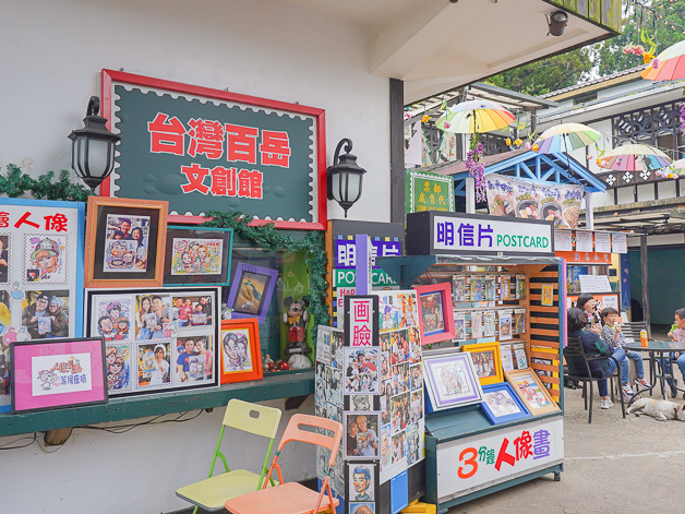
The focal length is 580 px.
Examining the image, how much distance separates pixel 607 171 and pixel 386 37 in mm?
13112

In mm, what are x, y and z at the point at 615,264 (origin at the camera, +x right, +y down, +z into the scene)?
(6486, 185, 13096)

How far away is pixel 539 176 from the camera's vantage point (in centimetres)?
1088

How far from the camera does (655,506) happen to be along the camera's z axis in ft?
13.9

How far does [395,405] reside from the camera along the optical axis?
3.95 m

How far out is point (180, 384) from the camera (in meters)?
4.06

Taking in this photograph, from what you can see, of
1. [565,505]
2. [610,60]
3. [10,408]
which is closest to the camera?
[10,408]

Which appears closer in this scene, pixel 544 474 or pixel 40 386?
pixel 40 386

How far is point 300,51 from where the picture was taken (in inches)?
190

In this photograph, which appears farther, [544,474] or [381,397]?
[544,474]

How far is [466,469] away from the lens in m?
4.36

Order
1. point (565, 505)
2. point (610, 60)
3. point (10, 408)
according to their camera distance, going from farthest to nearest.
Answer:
point (610, 60), point (565, 505), point (10, 408)

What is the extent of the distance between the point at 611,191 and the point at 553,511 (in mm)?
13583

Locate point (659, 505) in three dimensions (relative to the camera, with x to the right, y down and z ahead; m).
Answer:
(2.43, 1.91, 4.26)

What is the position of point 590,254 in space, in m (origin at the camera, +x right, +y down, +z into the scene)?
(5.22, -0.04, 11.64)

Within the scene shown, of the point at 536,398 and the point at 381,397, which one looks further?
the point at 536,398

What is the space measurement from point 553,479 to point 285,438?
2.65m

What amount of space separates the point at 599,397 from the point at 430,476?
4.82 m

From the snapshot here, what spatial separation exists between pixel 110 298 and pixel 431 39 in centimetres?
317

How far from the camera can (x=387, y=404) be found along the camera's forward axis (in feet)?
12.6

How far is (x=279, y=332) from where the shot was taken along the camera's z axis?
4759 millimetres

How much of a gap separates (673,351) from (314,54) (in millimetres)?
6255

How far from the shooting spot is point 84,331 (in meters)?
3.81
